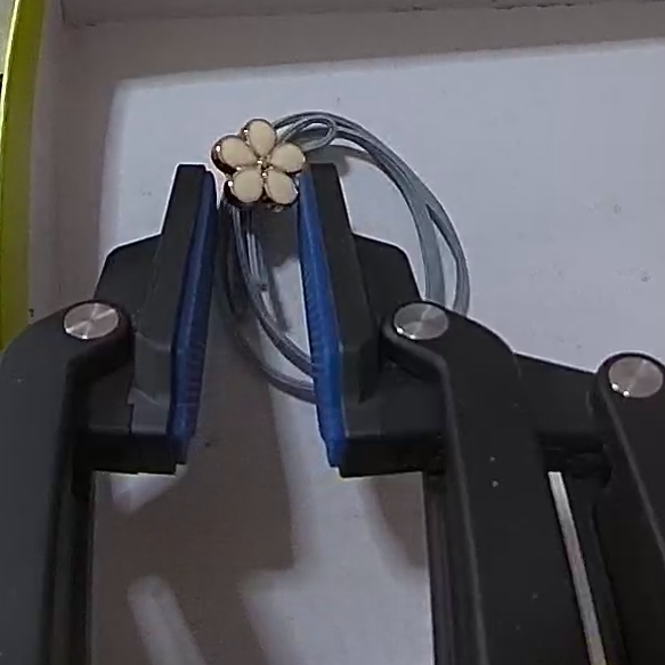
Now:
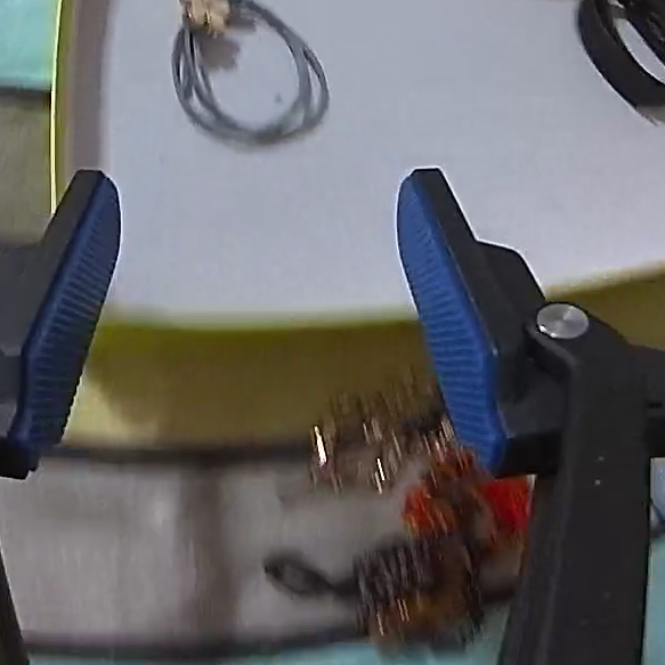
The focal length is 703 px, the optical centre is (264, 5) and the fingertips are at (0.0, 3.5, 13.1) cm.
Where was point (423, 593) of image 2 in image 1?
out of view
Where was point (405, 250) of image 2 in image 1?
out of view
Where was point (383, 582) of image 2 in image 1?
out of view
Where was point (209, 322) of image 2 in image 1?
out of view
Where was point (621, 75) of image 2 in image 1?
out of view
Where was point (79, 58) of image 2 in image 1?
[54, 249]
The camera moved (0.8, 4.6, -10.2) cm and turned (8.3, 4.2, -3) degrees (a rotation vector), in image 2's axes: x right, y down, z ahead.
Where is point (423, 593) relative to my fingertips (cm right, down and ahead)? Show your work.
Match in image 1: out of view, so can't triangulate
Depth by eye ~ 11.8 cm
Right of the camera ~ 3.7 cm
Down from the camera ~ 13.8 cm
From the fingertips = (right, down, depth) - fingertips = (3.7, 13.8, 11.8) - (0.0, 3.5, 13.1) = (3.7, 10.3, -1.3) cm
Would closing now pinch that exact spot? no
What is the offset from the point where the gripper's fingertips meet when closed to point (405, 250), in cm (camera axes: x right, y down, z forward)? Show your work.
Match in image 1: out of view, so can't triangulate
Depth by eye ~ 11.3 cm
Right of the camera ~ 2.4 cm
Down from the camera ~ 4.2 cm
From the fingertips = (right, down, depth) - fingertips = (2.4, 4.2, 11.3) - (0.0, 3.5, 13.1) = (2.4, 0.7, -1.8) cm
Would closing now pinch that exact spot? maybe
